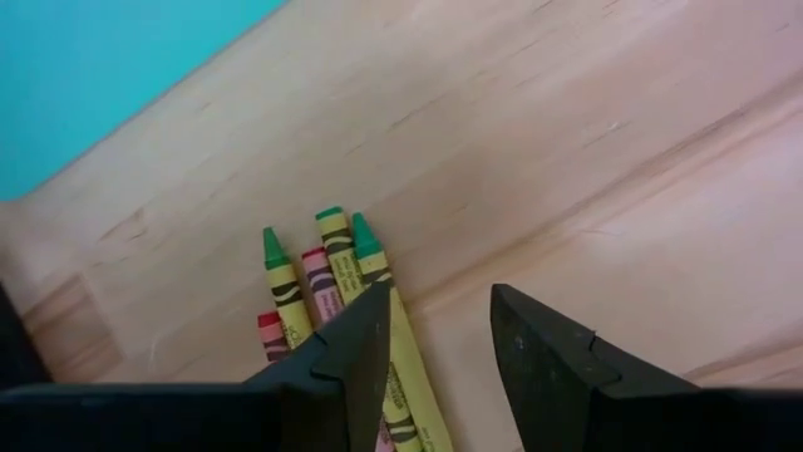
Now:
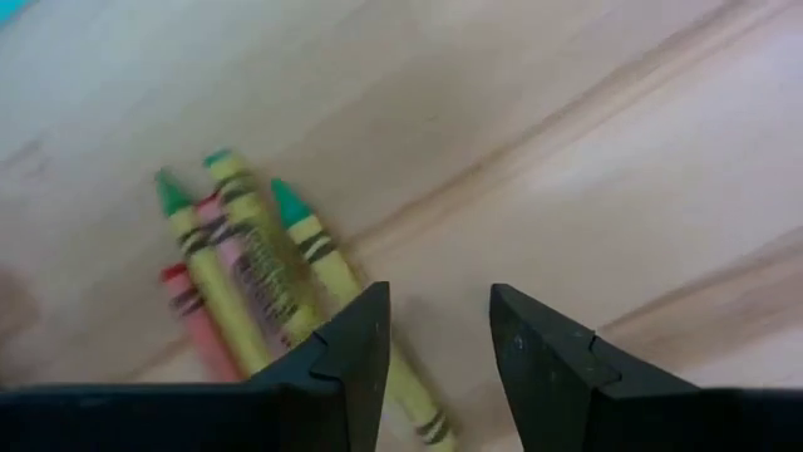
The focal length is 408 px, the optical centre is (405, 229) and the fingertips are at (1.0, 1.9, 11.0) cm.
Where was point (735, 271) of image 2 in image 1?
[769, 350]
